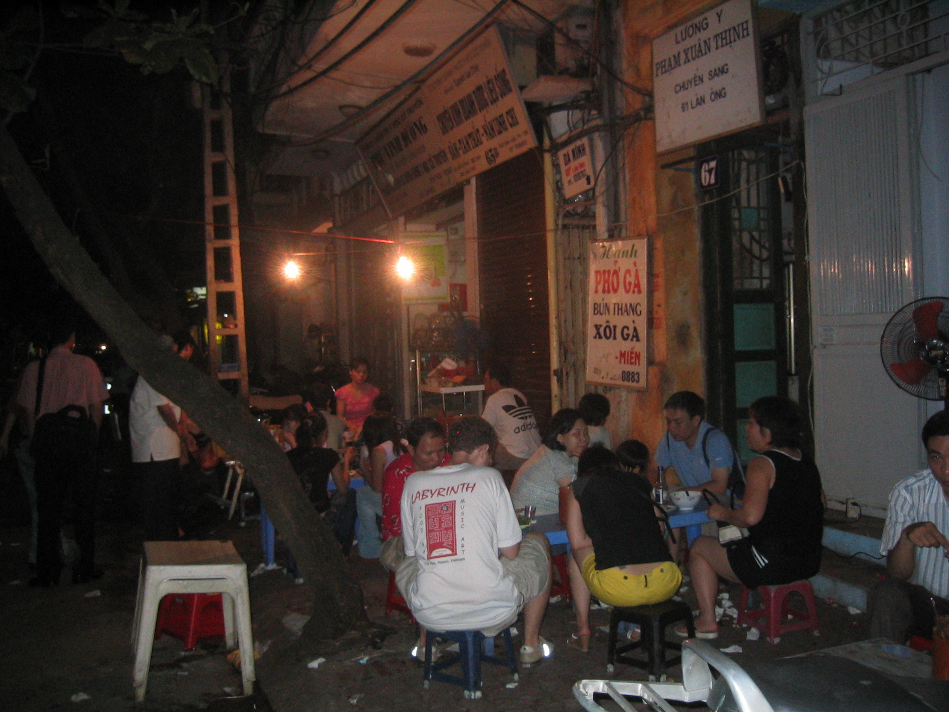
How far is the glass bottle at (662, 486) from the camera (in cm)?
537.5
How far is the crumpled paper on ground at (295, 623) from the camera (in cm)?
562.9
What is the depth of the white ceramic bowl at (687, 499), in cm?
529.3
